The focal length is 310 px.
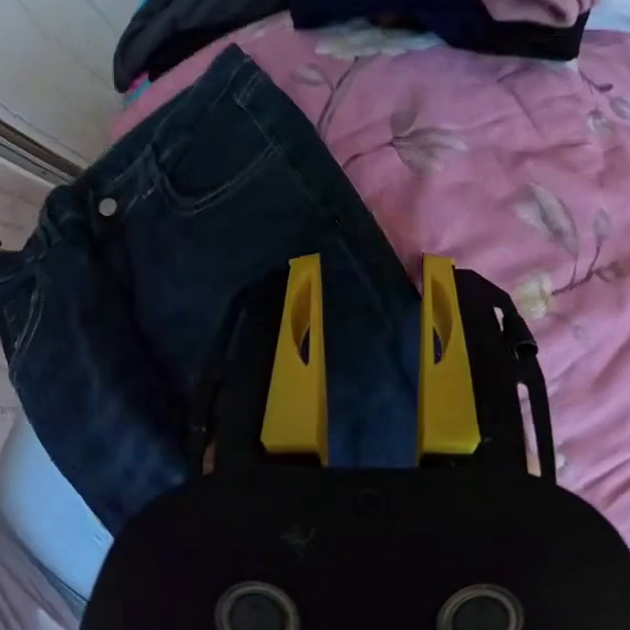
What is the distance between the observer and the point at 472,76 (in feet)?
0.632

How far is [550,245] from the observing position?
168 millimetres

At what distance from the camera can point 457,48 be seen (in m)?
0.195

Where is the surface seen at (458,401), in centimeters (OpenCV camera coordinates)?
(3.3, 2.2, 6.7)

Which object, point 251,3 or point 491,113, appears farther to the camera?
point 251,3

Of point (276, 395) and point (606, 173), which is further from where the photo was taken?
point (606, 173)

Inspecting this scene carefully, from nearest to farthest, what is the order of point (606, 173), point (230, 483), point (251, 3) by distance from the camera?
point (230, 483), point (606, 173), point (251, 3)

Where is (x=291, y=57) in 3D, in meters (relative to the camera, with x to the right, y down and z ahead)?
(-0.035, -0.252, 0.241)

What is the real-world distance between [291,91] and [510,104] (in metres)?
0.199

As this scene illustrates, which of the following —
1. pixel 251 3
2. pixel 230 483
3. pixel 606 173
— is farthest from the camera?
pixel 251 3

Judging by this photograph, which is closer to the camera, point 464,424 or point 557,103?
point 464,424

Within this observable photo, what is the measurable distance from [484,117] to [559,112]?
74mm

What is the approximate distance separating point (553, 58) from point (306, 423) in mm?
324

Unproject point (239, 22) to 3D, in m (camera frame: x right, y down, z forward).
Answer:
(-0.108, -0.332, 0.257)

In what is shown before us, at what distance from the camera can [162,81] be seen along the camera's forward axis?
11.31 inches

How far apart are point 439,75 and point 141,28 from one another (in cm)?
38.7

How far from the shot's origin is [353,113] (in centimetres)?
22.0

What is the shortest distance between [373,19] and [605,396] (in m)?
0.399

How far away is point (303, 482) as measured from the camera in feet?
0.180

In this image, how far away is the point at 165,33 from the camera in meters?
0.259

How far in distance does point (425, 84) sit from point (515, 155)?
102 millimetres

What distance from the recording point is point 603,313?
153 millimetres

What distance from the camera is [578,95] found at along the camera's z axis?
0.524 ft
